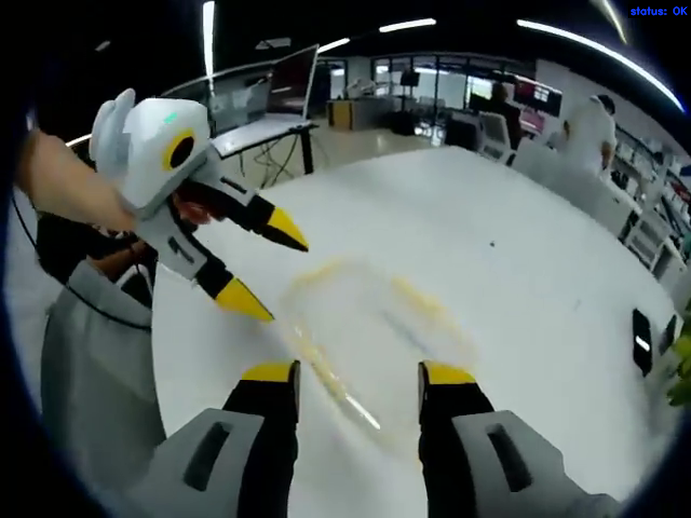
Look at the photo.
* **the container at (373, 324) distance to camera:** 26.8 centimeters
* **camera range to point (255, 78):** 327.4 centimeters
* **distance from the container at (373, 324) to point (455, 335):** 10.2 centimeters
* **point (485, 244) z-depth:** 37.4 centimeters
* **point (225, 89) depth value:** 318.0 centimeters
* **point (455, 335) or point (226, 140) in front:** Point (455, 335)
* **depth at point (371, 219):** 43.4 centimeters
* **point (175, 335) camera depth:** 24.6 centimeters
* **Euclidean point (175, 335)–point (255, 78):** 532.5 centimeters
